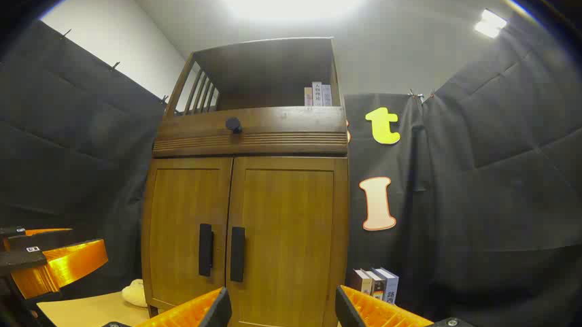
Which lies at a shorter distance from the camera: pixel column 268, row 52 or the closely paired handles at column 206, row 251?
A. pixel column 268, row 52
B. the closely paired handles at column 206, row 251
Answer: B
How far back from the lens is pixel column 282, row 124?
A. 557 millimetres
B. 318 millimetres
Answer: A
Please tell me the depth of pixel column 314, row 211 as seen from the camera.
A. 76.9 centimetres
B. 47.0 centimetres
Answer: B
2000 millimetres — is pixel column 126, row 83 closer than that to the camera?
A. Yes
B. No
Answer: A
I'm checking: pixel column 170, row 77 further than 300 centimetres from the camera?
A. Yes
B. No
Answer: B
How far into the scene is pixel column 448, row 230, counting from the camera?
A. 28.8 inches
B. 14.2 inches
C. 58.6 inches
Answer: A
